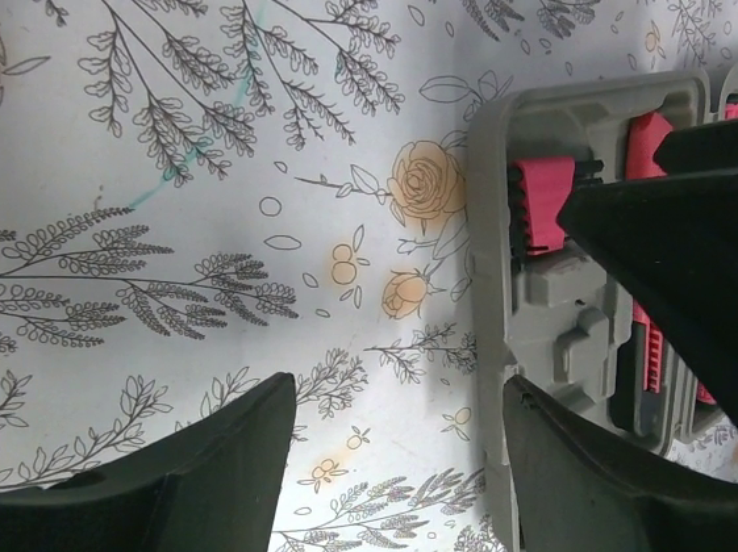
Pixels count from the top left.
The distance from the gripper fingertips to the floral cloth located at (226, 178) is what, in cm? Approximately 7.4 cm
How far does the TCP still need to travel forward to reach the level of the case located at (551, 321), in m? Approximately 0.055 m
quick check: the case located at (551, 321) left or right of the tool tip Right
